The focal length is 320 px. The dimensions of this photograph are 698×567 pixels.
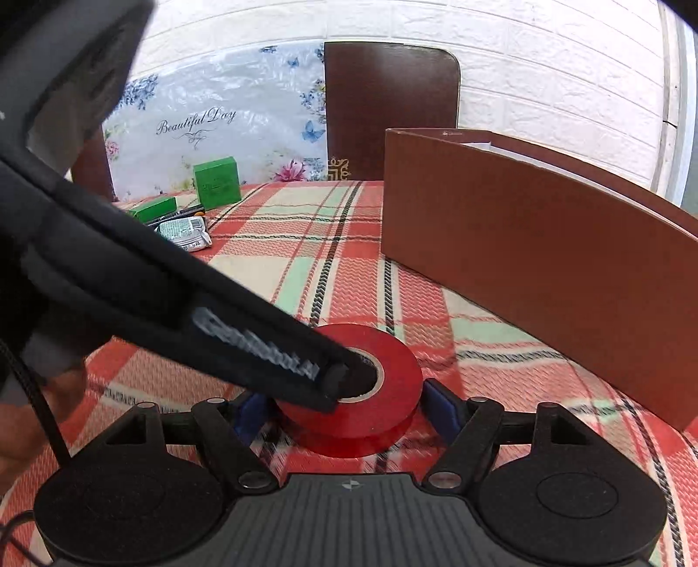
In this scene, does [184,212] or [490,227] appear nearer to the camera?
[490,227]

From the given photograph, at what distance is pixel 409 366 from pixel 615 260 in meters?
0.12

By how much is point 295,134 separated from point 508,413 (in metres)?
0.50

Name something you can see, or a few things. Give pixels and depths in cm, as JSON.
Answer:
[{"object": "red tape roll", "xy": [392, 371], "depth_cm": 12.9}, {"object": "flowered plastic sheet", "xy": [209, 130], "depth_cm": 45.0}, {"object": "foil packet", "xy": [183, 233], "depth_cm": 27.0}, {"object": "open brown box", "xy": [545, 244], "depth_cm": 15.4}]

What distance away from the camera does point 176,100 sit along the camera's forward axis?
0.42 metres

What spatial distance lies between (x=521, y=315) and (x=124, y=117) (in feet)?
2.30

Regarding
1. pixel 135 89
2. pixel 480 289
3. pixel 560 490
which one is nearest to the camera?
pixel 560 490

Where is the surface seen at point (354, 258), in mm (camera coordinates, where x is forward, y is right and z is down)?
(270, 1, -42)

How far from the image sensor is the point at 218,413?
0.276 ft

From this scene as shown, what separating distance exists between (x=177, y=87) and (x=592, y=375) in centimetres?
66.6

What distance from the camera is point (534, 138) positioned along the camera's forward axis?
0.43 metres

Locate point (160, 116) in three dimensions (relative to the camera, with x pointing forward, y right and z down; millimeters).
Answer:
(430, -347, -345)

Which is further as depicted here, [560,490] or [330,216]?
[330,216]

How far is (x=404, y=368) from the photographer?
13.0 cm

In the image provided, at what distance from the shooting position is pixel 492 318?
20.4 centimetres

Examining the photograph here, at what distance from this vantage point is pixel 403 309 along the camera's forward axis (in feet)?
0.70

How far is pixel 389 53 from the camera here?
14.67 inches

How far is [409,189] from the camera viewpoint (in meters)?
0.21
